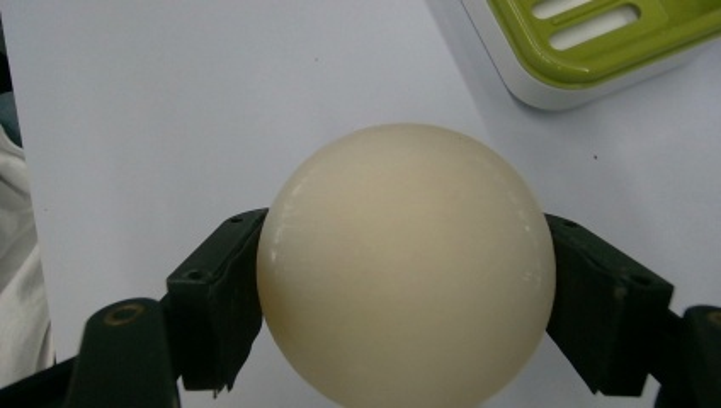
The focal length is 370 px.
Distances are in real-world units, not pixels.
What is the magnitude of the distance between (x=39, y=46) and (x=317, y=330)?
0.796 feet

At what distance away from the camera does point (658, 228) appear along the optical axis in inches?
6.03

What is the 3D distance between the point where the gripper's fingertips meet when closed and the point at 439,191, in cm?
3.9

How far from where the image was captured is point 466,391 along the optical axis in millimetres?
75

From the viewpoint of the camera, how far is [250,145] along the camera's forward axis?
18.0 cm

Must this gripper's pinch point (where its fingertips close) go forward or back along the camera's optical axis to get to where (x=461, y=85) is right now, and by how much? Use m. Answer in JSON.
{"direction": "forward", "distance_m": 0.062}

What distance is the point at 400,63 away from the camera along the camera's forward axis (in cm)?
18.0

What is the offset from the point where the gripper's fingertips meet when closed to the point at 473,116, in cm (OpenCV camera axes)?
(4.4, -4.7, 5.8)

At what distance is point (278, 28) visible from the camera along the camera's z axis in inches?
7.52

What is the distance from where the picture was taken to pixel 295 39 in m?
0.19

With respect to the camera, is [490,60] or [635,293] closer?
[635,293]

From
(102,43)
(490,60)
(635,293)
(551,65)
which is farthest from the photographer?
(102,43)

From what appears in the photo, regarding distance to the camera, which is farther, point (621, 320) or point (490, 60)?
point (490, 60)

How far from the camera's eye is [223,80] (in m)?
0.19

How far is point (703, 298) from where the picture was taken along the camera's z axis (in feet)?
0.48

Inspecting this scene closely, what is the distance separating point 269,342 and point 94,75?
0.17m

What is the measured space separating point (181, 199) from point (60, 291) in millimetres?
74

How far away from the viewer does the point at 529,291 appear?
0.251ft

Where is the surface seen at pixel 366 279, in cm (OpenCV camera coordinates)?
(0.1, 1.5, 7.5)

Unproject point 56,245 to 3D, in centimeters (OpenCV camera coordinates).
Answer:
(-15.1, 2.1, 18.3)

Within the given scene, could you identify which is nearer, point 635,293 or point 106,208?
point 635,293

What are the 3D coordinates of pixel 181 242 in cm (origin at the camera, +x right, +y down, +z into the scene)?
(-8.5, 1.8, 17.5)

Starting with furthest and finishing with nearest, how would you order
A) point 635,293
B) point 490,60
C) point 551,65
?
point 490,60 → point 551,65 → point 635,293

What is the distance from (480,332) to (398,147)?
0.04 m

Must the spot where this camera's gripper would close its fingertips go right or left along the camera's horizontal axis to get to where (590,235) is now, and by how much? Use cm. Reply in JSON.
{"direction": "right", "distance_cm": 4.2}

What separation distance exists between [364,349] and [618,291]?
0.05 metres

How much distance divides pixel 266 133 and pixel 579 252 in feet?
0.48
